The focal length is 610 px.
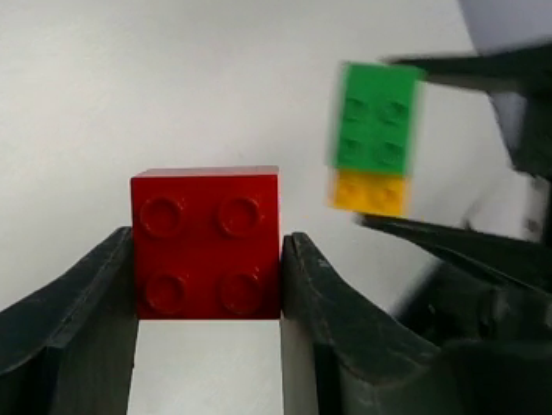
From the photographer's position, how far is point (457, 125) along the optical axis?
0.713 metres

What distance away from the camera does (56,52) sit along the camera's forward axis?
0.379 m

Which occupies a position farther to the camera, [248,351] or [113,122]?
[248,351]

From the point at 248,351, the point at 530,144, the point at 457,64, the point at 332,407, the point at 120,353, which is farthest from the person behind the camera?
the point at 248,351

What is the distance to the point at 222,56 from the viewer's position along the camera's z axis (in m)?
0.473

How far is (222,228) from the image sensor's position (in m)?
0.121

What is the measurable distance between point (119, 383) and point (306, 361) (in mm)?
51

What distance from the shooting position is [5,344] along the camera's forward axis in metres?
0.079

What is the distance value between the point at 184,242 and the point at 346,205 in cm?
14.4

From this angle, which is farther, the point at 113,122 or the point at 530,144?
the point at 113,122

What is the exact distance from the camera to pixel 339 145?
0.243m

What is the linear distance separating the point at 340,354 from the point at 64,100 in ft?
1.143

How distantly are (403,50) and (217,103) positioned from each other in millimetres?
263

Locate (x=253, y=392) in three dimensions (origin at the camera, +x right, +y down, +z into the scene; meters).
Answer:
(-0.019, 0.146, 0.491)

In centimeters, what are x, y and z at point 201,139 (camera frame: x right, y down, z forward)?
(-5.7, -5.2, 45.8)

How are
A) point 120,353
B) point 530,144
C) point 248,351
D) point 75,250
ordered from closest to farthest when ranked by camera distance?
point 120,353 < point 530,144 < point 75,250 < point 248,351

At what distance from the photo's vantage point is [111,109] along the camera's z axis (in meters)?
0.406

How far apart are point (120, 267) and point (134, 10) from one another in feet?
1.128

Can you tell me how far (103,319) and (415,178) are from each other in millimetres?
575

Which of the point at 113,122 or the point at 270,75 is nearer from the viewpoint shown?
the point at 113,122

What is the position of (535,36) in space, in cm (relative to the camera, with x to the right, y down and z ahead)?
(31.1, -20.6, 74.6)

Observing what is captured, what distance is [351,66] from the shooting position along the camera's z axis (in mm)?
247

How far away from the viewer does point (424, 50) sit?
0.672 metres
